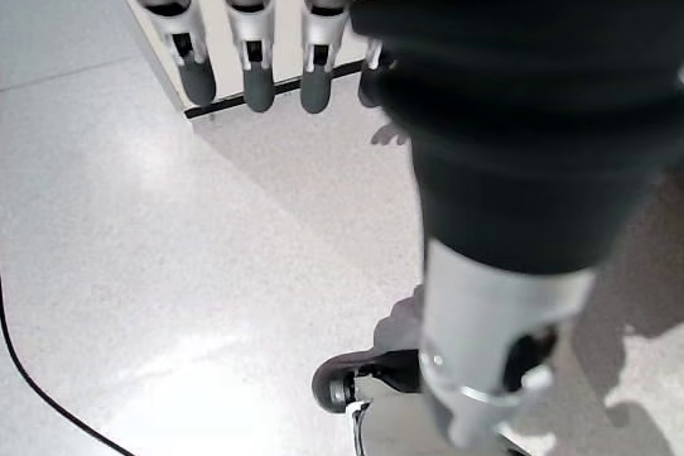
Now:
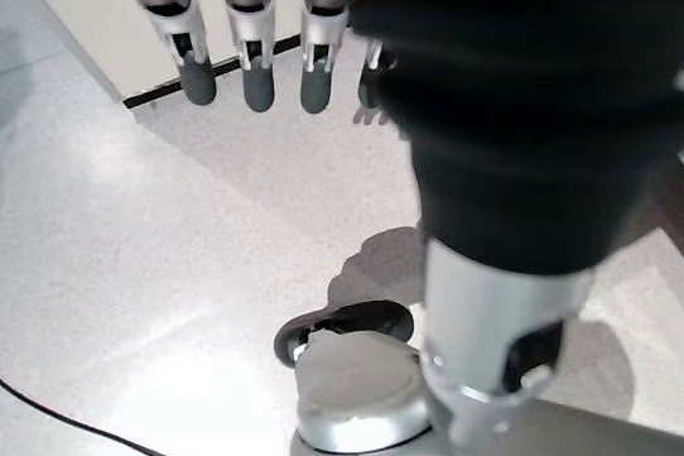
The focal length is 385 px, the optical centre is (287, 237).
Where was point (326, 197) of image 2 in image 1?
[381, 230]
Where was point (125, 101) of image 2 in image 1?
[186, 111]
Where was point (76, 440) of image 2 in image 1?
[97, 454]
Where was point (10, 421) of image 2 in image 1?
[35, 424]
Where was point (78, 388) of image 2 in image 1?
[107, 400]
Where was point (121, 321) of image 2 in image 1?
[157, 335]
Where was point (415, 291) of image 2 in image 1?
hidden
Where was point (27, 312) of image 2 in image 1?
[65, 313]
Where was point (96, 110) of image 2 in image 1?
[157, 117]
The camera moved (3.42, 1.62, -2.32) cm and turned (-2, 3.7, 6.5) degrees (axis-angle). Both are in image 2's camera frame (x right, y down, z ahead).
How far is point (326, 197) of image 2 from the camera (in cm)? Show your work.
In image 1: (381, 230)
Lens distortion: small
With the camera's turn undone = (381, 230) rotated by (2, -3.7, -6.5) degrees = (353, 208)
Parallax in x = 353 − 326 = 27 px
Pixels from centre = 353 − 287 = 66 px
Depth = (focal length × move right − pixels from centre × move ahead) / parallax = (385 × 3.42 − 66 × (-2.32)) / 27 = (1316.7 − (-153.12)) / 27 = 1469.82 / 27 = 54.4 cm
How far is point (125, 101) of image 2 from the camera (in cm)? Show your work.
In image 1: (186, 111)
Lens distortion: small
With the camera's turn undone = (186, 111) rotated by (2, -3.7, -6.5) degrees = (143, 107)
Parallax in x = 143 − 125 = 18 px
Pixels from centre = 143 − 287 = -144 px
Depth = (focal length × move right − pixels from centre × move ahead) / parallax = (385 × 3.42 − (-144) × (-2.32)) / 18 = (1316.7 − 334.08) / 18 = 982.62 / 18 = 54.6 cm
